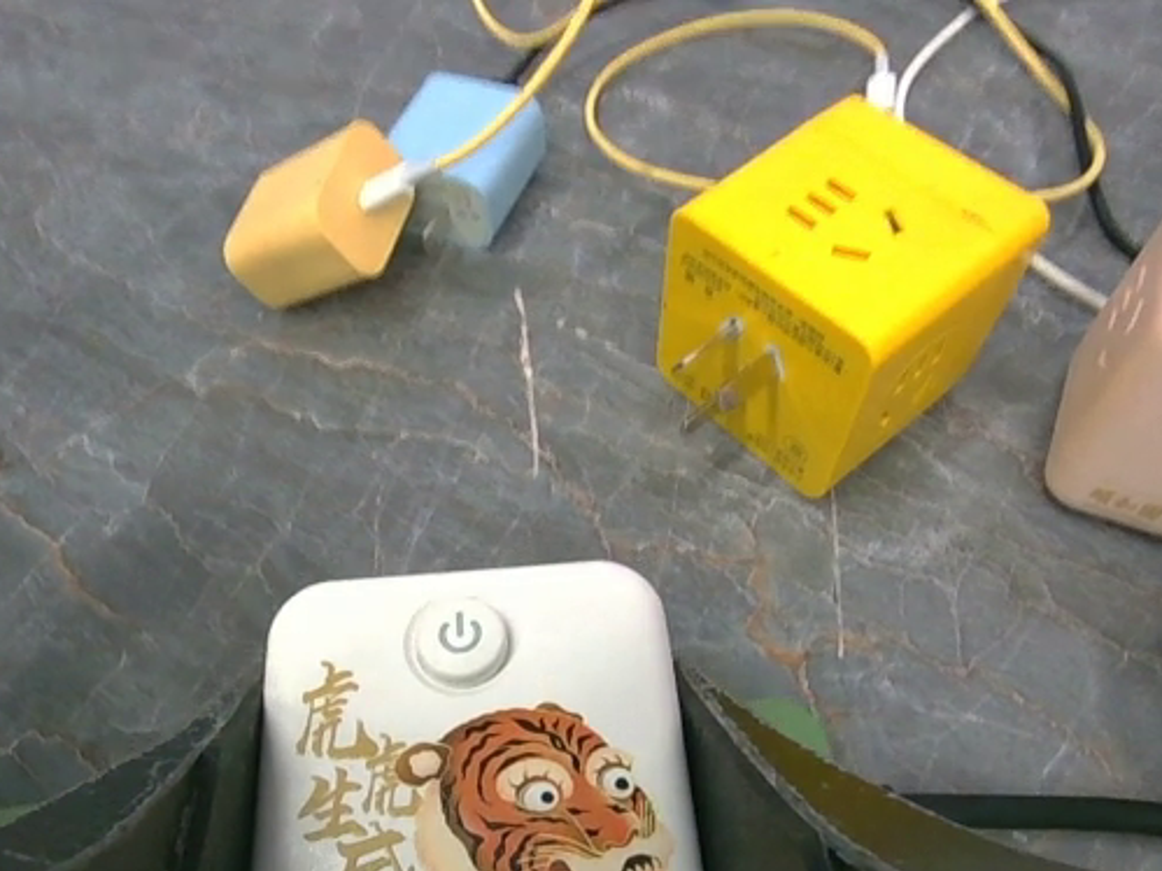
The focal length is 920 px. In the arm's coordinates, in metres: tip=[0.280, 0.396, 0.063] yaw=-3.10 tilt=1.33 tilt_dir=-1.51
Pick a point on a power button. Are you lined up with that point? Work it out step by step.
Power button: pixel (459, 641)
Spot straight below the gripper: (479, 687)
Offset right in the image ≈ 0.001 m
Offset up in the image ≈ -0.004 m
Image right, in the arm's axes = (cos(yaw), sin(yaw)) = (cos(-3.10), sin(-3.10)) = (-0.999, -0.042)
Image up, in the arm's axes = (-sin(yaw), cos(yaw)) = (0.042, -0.999)
Move = offset right × image right + offset up × image up = 0.001 × (-0.999, -0.042) + (-0.004) × (0.042, -0.999) = (-0.001, 0.004) m
New position = tip + move = (0.280, 0.396) + (-0.001, 0.004) = (0.279, 0.400) m
Distance to move = √((-0.001)² + 0.004²) = 0.004 m
Lined up (within 0.02 m)? 0.004 < 0.02, so yes
